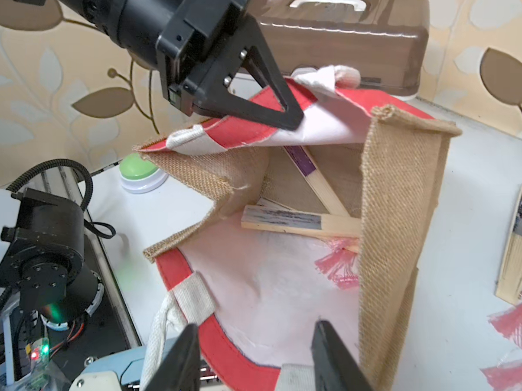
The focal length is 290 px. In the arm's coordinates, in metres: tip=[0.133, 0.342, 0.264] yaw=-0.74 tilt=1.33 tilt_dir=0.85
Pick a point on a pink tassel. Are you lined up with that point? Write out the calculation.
Pink tassel: pixel (336, 263)
Where the gripper would land if lowered vertically: below the image
Gap right in the image ≈ 0.092 m
Gap up in the image ≈ 0.187 m
Image right, in the arm's axes = (cos(yaw), sin(yaw)) = (cos(-0.74), sin(-0.74)) = (0.738, -0.674)
Image up, in the arm's axes = (-sin(yaw), cos(yaw)) = (0.674, 0.738)
Move = gap right × image right + gap up × image up = 0.092 × (0.738, -0.674) + 0.187 × (0.674, 0.738) = (0.194, 0.076) m
Goal = tip + move = (0.133, 0.342) + (0.194, 0.076) = (0.327, 0.418) m
Distance to move = √(0.194² + 0.076²) = 0.208 m
Lined up (within 0.02 m)? 0.208 ≥ 0.02, so no
